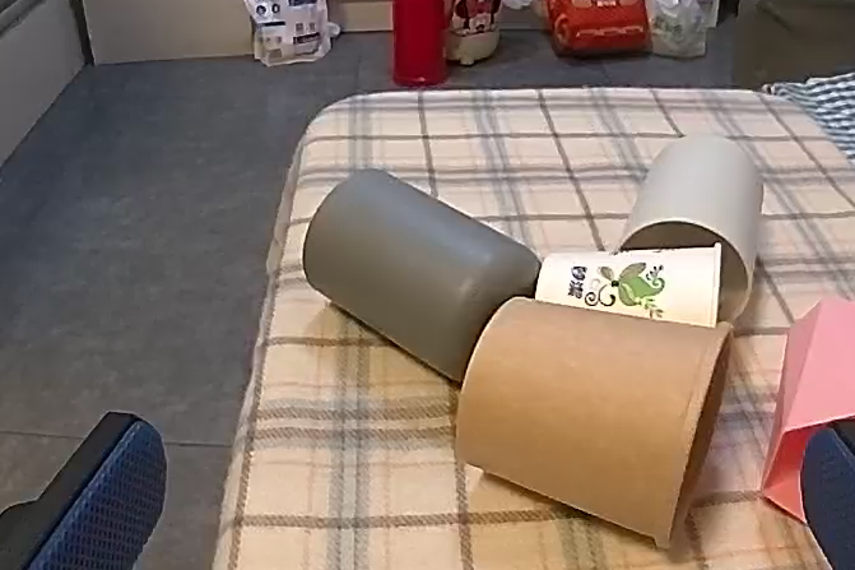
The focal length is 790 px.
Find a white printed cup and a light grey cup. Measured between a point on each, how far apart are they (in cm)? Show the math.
White printed cup: at (632, 286), depth ≈ 33.3 cm
Light grey cup: at (696, 209), depth ≈ 36.9 cm
Difference across the image ≈ 5.0 cm
Depth difference = 36.9 - 33.3 = 3.6 cm
Straight-line distance = √(difference across the image² + depth difference²) = √(5.0² + 3.6²) = 6.2 cm
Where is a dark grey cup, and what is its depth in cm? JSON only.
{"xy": [416, 273], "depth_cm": 33.7}
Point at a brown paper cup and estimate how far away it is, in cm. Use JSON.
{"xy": [594, 432], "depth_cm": 26.0}
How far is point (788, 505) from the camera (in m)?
0.290
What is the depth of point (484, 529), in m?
0.296
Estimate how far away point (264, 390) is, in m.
0.352
